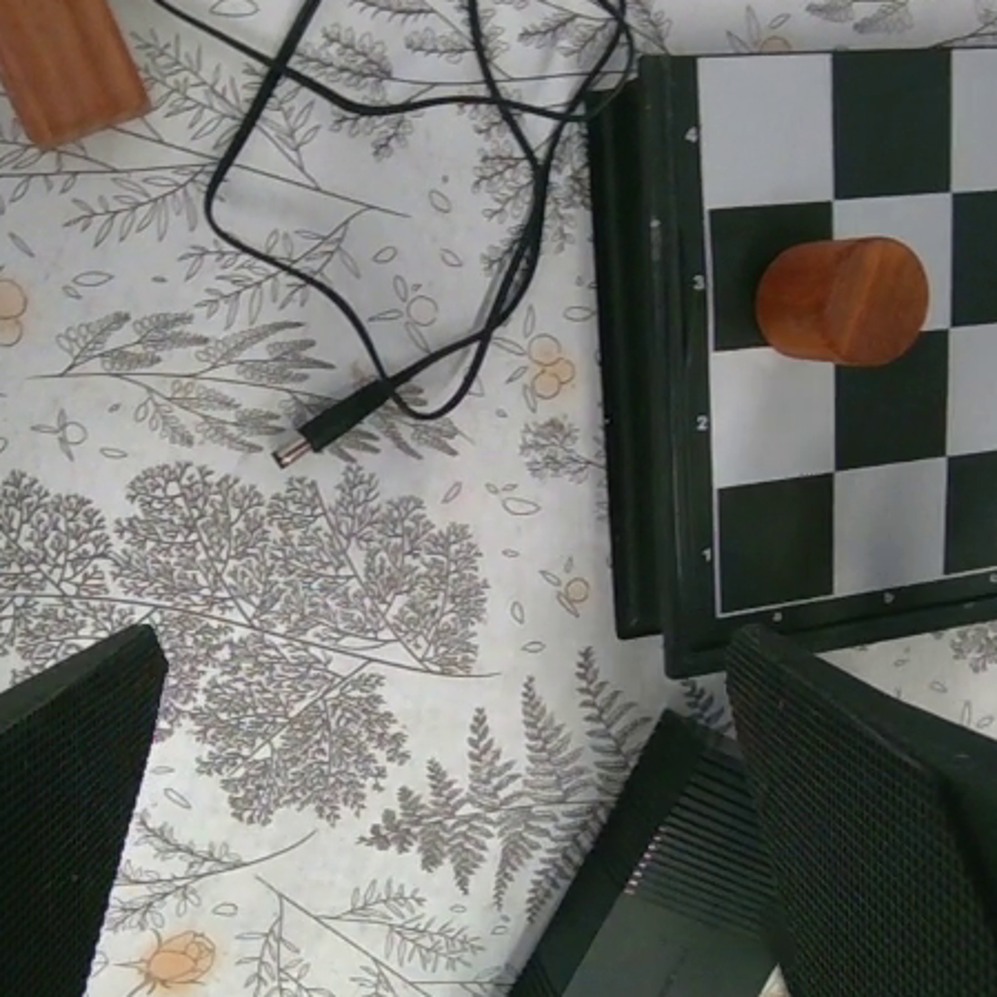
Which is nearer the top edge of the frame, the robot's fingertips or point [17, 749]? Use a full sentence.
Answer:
The robot's fingertips are nearer the top of the frame than point [17, 749].
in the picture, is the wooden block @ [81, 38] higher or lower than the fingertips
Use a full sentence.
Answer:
The wooden block @ [81, 38] is higher in the picture.
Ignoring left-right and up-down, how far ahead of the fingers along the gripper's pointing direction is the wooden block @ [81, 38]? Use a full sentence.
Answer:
The approach-axis offset between the TCP and the wooden block @ [81, 38] is 14 cm.
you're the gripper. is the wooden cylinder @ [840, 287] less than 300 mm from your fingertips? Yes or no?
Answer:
yes
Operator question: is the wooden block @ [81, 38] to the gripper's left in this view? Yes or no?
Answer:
yes
